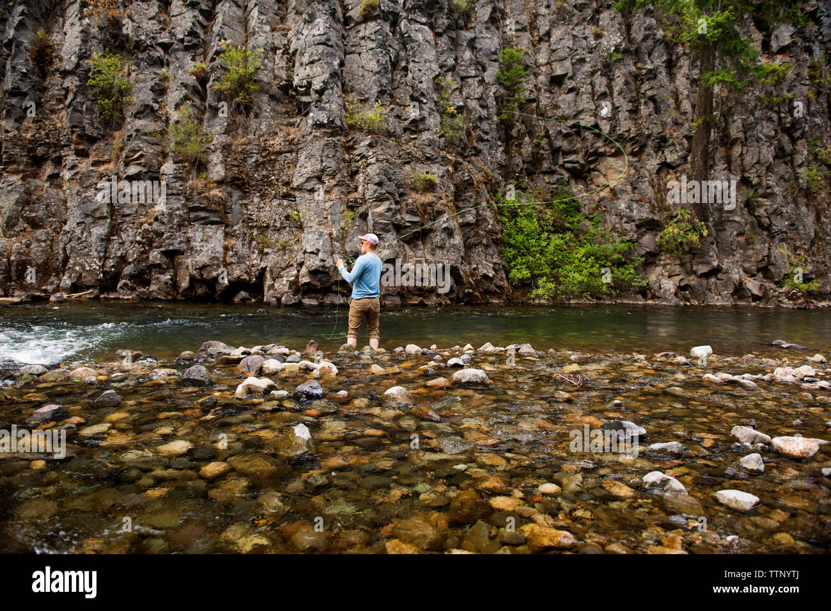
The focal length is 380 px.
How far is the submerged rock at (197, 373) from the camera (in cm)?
438.3
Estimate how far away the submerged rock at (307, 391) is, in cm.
386.1
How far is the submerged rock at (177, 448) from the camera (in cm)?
258.2
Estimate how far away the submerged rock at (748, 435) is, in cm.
284.0
